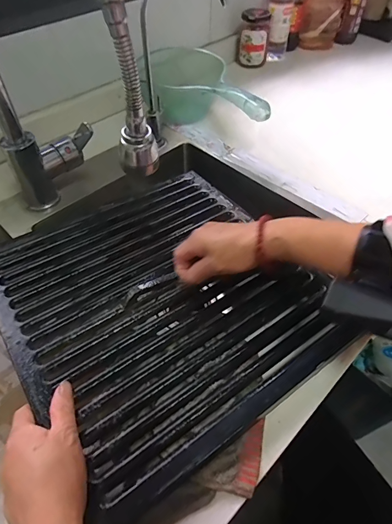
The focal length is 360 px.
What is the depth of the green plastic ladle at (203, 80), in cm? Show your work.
Edges: (159, 107), (268, 103)
Physical size ~ 18.7 cm
Size in pixels = sqrt((268 - 159)**2 + (107 - 103)**2) = 109 px
Distance = focal length * physical size / size in pixels = 360 * 18.7 / 109 = 61.8 cm
